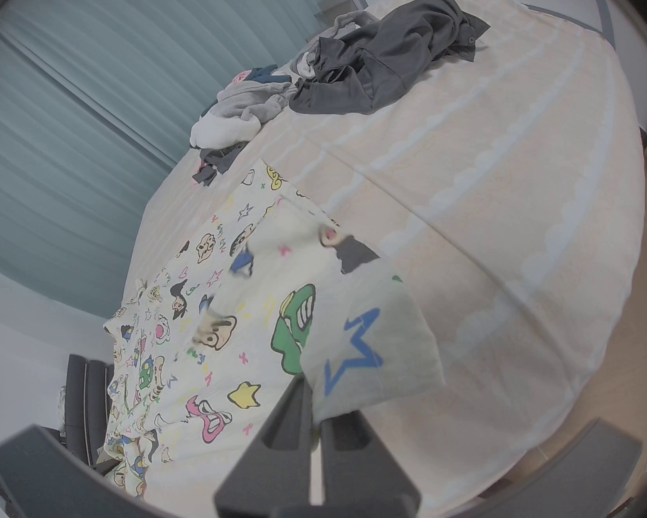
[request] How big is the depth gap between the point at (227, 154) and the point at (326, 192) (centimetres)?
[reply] By about 19.3cm.
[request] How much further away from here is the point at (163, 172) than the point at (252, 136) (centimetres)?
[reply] By about 69.0cm.
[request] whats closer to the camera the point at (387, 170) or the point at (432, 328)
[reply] I'd say the point at (432, 328).
